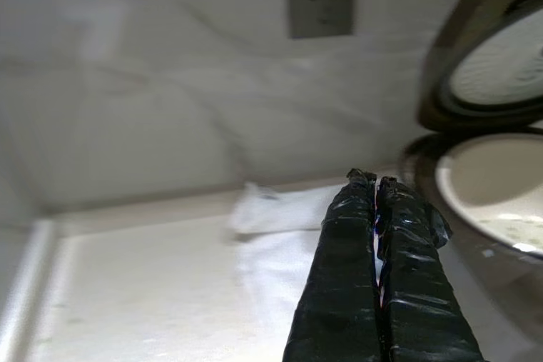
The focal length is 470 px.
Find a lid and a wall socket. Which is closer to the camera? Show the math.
Lid: pixel (530, 51), depth ≈ 43.8 cm
Wall socket: pixel (308, 13), depth ≈ 59.6 cm
Compare the depths: 43.8 < 59.6
Closer: lid
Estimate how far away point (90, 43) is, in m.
0.565
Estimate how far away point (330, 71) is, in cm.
65.2
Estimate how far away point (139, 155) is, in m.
0.671
